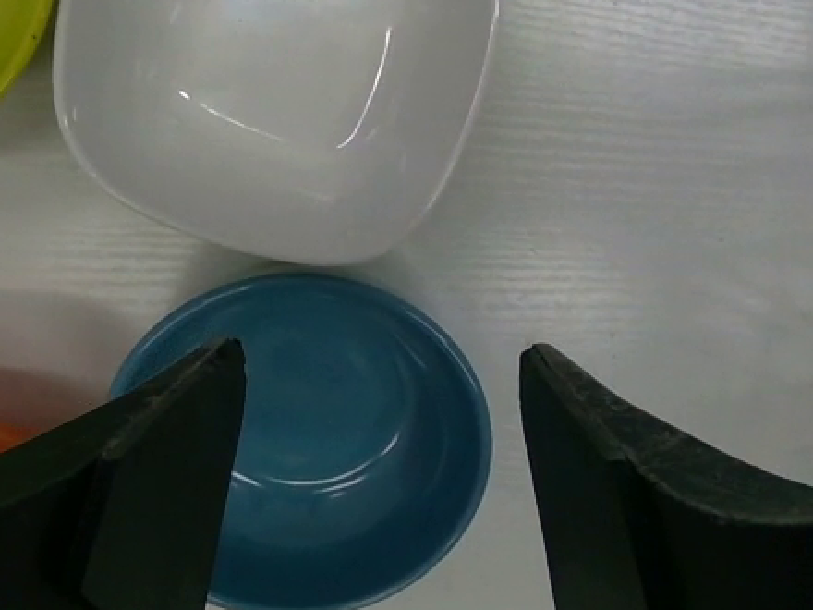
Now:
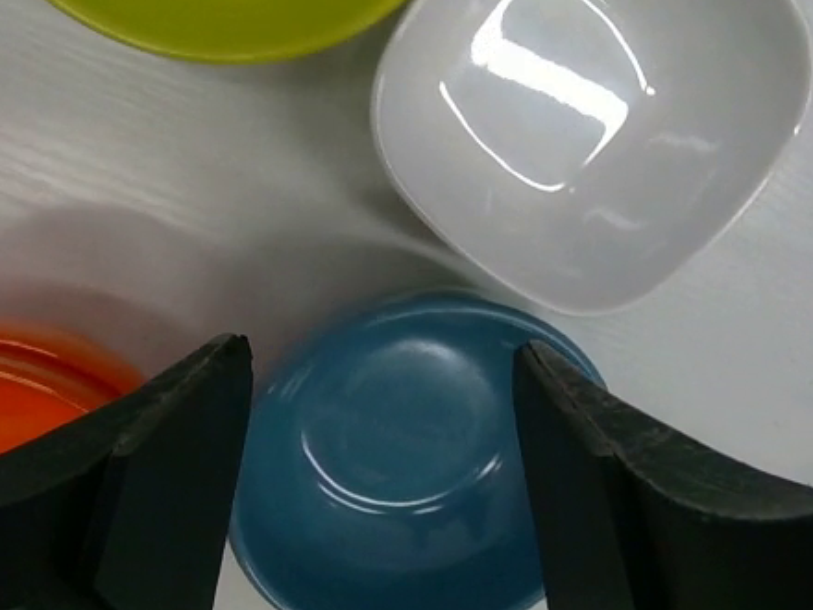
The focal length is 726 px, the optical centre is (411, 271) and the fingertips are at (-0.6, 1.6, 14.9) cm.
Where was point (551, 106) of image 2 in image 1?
[307, 67]
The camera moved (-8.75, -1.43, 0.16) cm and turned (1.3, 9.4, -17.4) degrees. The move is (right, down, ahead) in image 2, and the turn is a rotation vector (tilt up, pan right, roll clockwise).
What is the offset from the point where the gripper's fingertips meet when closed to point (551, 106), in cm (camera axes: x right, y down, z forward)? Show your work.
Same point in image 1: (307, 67)
Lens distortion: small
With the camera's turn undone = (307, 67) rotated by (-1.3, -9.4, 17.4) degrees = (251, 38)
Disparity in x = 251 - 551 = -300 px
Pixels from centre = 251 - 411 = -160 px
Depth = (focal length * move right - pixels from centre * move ahead) / disparity = (726 * (-8.75) - (-160) * 0.16) / (-300) = (-6352.5 - (-25.6)) / (-300) = -6326.9 / (-300) = 21.1 cm
Right of the camera = (x - centre x) * depth / focal length = (551 - 411) * 21.1 / 726 = 4.1 cm
Down from the camera = (y - centre y) * depth / focal length = (106 - 271) * 21.1 / 726 = -4.8 cm
Offset = (right, down, depth) - fingertips = (4.1, -4.8, 21.1) - (-0.6, 1.6, 14.9) = (4.7, -6.4, 6.2) cm
If I closed now, would that point be between the fingertips? no
